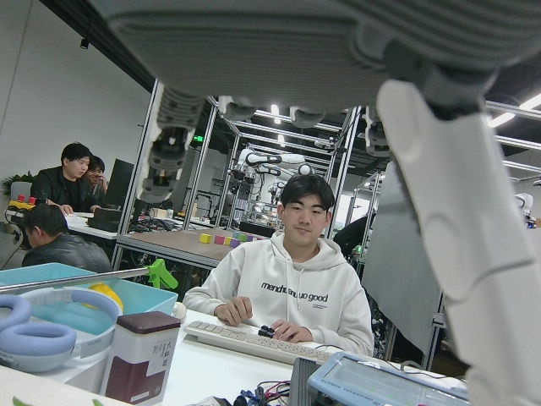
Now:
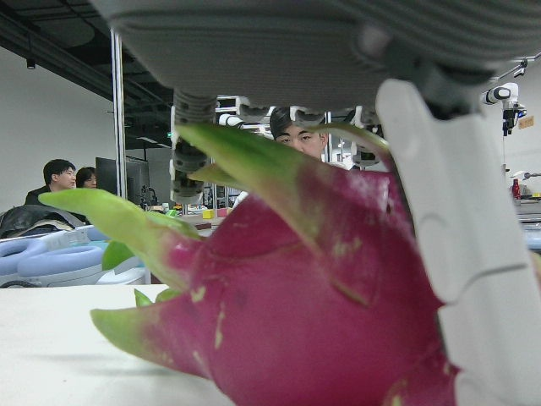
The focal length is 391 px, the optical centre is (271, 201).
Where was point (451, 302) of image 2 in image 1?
on the gripper
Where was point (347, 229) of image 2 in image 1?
out of view
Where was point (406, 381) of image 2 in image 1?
out of view
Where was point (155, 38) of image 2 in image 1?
on the gripper
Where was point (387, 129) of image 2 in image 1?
on the gripper
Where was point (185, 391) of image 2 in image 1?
out of view
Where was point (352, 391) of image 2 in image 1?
out of view
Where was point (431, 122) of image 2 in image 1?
moved
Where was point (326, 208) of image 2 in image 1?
out of view
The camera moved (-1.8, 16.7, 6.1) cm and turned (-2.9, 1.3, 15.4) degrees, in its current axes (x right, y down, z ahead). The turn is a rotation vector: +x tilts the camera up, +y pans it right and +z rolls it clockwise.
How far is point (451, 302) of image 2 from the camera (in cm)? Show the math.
Match in image 1: it moves with the camera, so can't triangulate
Depth ≈ 7.0 cm
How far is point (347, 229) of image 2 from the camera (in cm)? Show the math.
Match in image 1: out of view, so can't triangulate
Depth ≈ 10.3 cm
